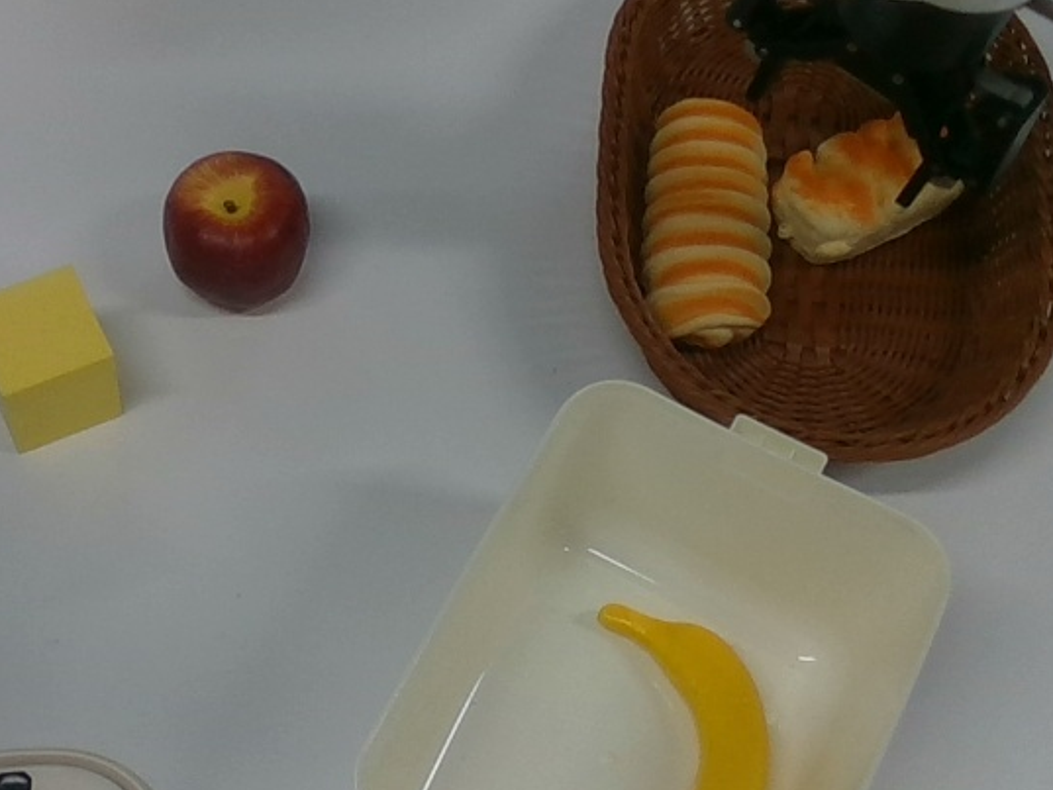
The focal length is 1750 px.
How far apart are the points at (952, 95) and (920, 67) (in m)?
0.039
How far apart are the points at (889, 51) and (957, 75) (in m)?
0.044
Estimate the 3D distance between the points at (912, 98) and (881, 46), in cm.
5.1
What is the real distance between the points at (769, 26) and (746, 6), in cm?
1.8
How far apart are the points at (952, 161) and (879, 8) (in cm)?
11.5
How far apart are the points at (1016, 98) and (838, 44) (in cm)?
8.3
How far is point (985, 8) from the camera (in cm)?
73.2
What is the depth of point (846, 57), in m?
0.812
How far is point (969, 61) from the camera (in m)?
0.774
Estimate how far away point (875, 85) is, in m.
0.827
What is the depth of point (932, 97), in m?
0.808
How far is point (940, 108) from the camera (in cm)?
82.6
